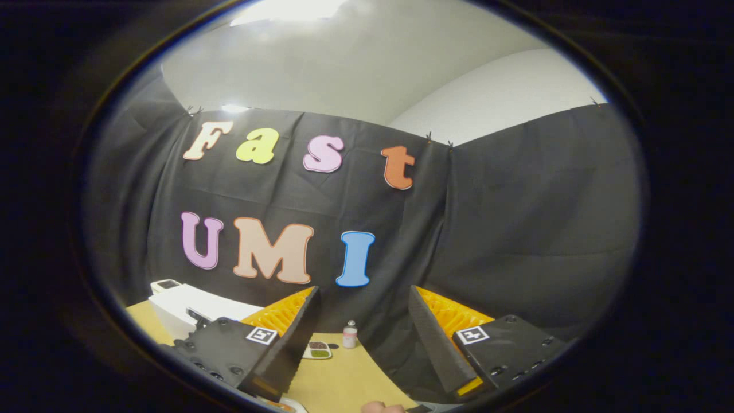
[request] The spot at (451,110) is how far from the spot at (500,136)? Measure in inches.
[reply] 26.9 inches
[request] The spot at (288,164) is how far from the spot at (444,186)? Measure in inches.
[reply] 32.9 inches
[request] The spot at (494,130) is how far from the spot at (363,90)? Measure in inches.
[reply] 61.5 inches
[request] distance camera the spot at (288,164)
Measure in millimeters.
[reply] 782 millimeters
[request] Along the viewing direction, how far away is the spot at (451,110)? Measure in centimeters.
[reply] 117.9 centimeters
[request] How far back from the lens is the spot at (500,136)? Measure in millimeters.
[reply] 696 millimeters
